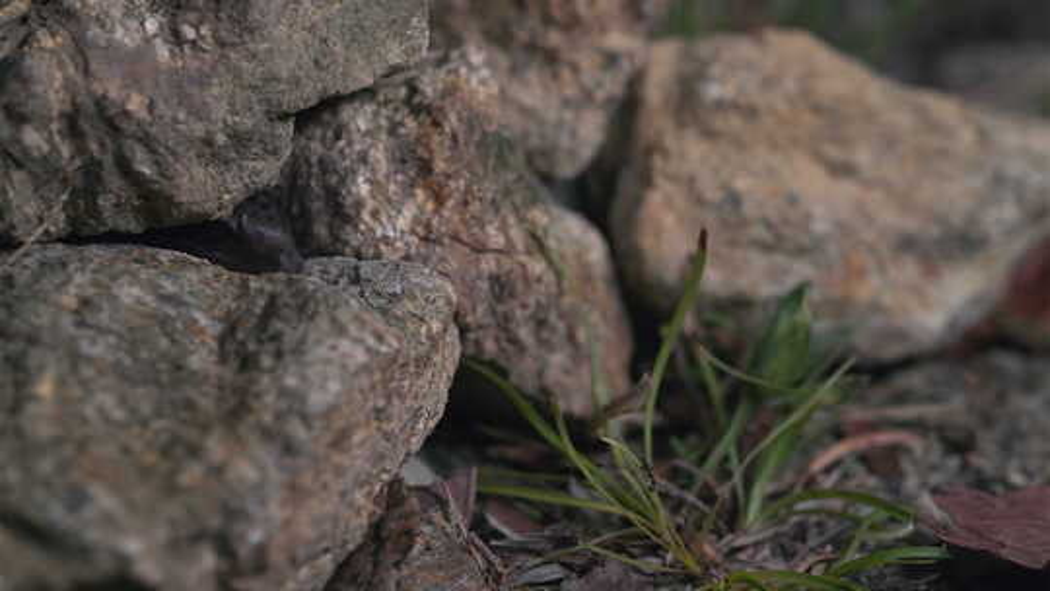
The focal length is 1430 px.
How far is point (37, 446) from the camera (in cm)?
47.6
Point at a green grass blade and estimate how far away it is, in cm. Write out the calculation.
Location: (673, 339)
Edges: (646, 461), (704, 230)
Size in pixels = sqrt((704 - 646)^2 + (461 - 230)^2) = 238 px
Actual size: about 10.4 cm
Depth = focal length * actual size / size in pixels = 1430 * 10.4 / 238 = 62.5 cm
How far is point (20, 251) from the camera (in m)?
0.54
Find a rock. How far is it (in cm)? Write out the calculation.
Location: (459, 226)
Edges: (327, 105), (627, 374)
Size in pixels = sqrt((627 - 327)^2 + (374 - 105)^2) = 403 px
Actual size: about 17.3 cm
Depth = focal length * actual size / size in pixels = 1430 * 17.3 / 403 = 61.4 cm
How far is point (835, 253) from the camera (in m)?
0.73
